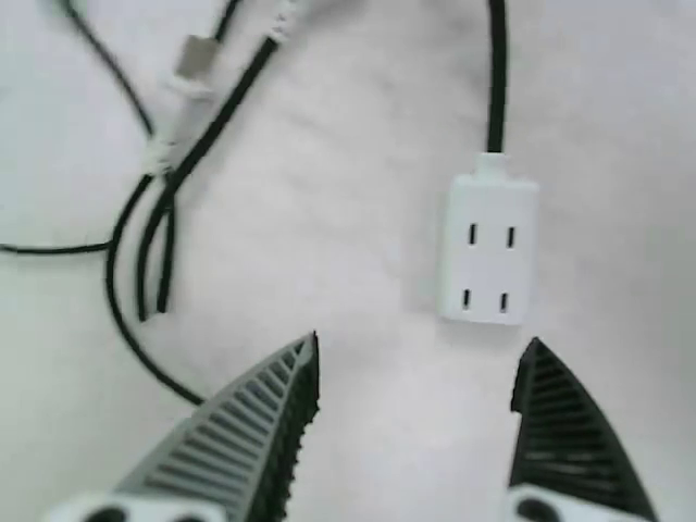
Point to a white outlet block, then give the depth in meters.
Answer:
(488, 253), 0.178 meters

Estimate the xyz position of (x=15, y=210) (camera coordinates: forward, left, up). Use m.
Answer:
(0.212, 0.143, 0.022)

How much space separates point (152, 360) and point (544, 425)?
0.17 meters

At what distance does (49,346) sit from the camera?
8.71 inches

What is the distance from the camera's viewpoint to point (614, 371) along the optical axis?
177 mm

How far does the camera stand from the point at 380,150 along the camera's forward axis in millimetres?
179

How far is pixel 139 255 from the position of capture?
0.653ft

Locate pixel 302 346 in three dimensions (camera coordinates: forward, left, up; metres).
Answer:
(0.120, 0.011, -0.021)

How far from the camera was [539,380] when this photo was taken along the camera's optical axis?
10.6cm

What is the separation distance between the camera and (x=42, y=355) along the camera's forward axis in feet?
0.73

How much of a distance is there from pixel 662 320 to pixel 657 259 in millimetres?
22

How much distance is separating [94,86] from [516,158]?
163 millimetres

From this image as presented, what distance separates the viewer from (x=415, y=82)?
17.3 cm

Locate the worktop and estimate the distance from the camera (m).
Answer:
(348, 163), 0.182 m

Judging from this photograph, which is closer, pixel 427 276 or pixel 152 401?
pixel 427 276

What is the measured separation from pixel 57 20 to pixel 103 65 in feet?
0.09

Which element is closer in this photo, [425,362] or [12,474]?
[425,362]

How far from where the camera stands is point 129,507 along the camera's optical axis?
0.238ft

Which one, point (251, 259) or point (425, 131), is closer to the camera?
point (425, 131)
